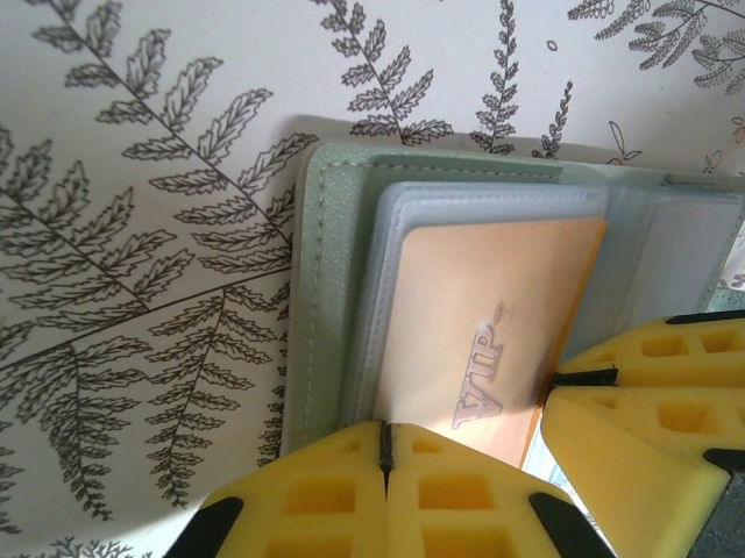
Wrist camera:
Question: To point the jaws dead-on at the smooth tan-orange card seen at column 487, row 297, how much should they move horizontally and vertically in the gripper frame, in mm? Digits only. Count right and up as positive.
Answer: (21, 28)

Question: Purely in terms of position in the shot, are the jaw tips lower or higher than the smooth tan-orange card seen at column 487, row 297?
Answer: lower

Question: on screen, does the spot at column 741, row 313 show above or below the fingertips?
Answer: above

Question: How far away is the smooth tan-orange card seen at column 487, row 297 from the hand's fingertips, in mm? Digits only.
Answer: 37

